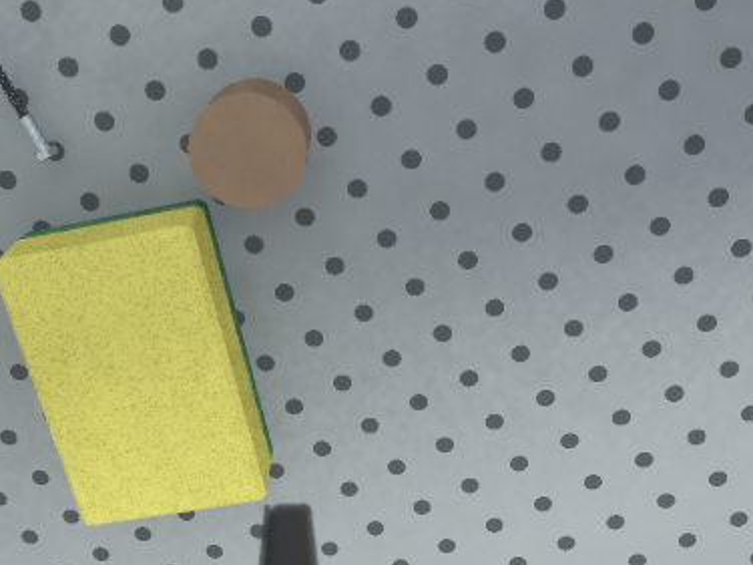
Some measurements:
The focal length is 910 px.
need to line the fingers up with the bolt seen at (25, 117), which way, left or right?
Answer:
Left.
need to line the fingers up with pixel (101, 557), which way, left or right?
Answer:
Left.
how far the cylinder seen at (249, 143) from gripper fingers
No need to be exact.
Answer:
Around 16 cm.
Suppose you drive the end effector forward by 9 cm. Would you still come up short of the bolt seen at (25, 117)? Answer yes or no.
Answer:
Yes.
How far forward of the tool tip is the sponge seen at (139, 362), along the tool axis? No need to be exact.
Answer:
Around 16 cm.
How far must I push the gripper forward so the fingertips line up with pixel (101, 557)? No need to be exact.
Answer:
Around 18 cm.
